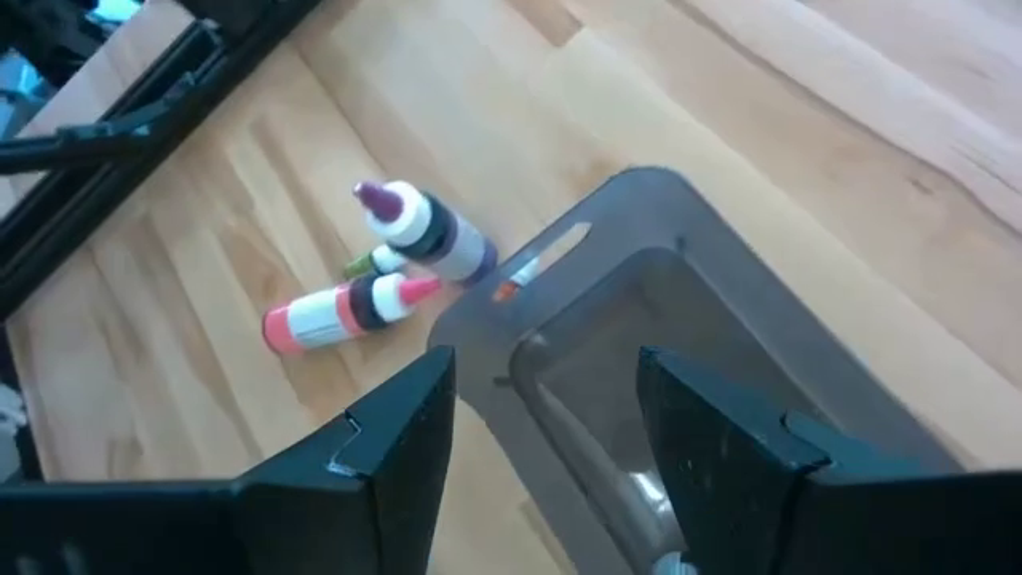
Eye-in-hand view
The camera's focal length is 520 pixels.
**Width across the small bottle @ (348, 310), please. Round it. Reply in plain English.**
Measured across, the small bottle @ (348, 310) comes to 0.03 metres.

